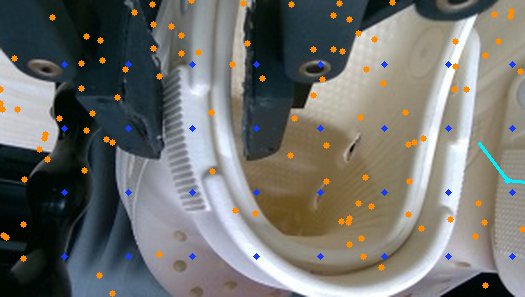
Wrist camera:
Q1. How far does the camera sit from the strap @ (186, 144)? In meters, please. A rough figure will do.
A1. 0.09 meters

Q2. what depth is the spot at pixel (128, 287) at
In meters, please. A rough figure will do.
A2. 0.26 meters

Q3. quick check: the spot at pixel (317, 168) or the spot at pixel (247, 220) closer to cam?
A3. the spot at pixel (247, 220)

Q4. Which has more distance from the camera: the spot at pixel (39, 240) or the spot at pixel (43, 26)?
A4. the spot at pixel (39, 240)

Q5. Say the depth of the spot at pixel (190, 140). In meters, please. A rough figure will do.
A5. 0.09 meters

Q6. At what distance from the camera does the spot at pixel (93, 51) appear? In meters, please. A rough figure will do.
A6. 0.07 meters

